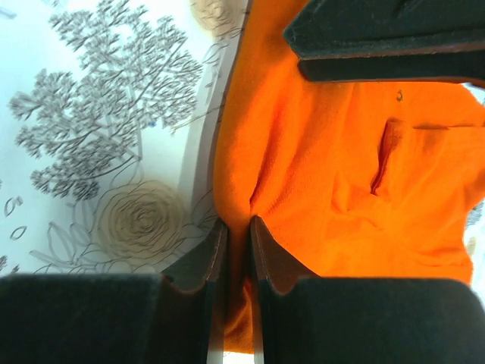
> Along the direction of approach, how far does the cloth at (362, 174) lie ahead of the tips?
5.0cm in the pointing direction.
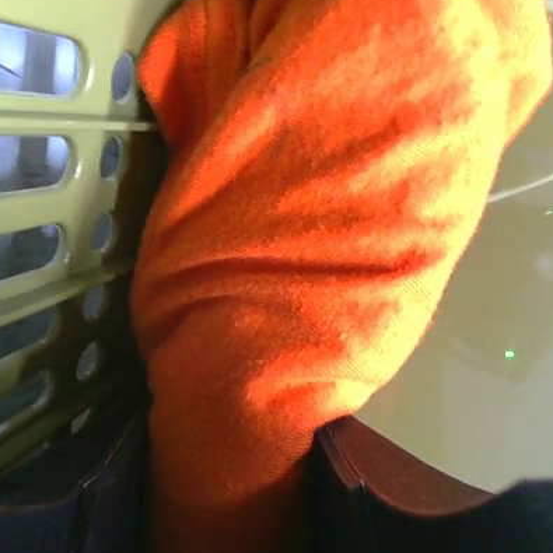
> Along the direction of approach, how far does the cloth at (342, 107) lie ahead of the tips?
0.7cm in the pointing direction.
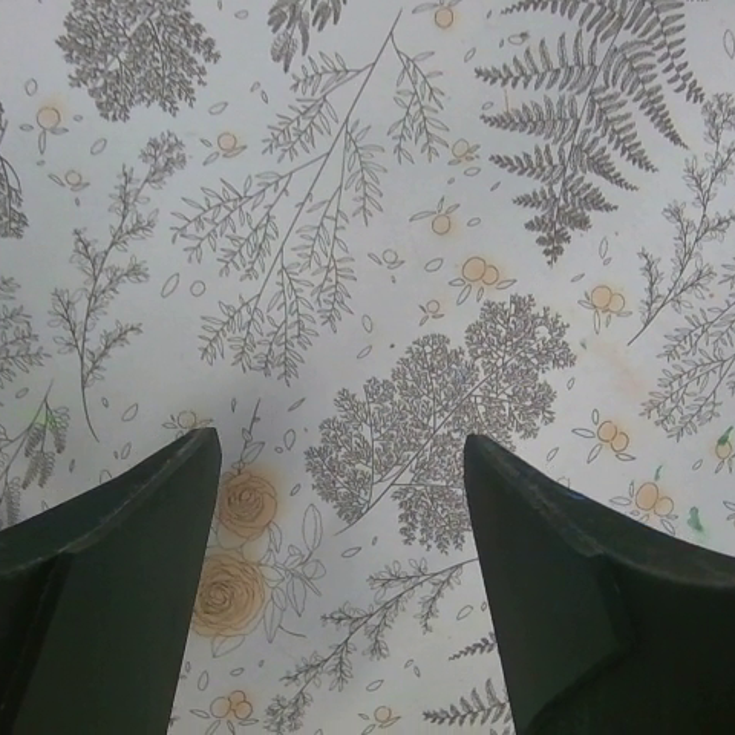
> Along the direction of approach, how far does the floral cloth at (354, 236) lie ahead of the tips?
12.7cm in the pointing direction.
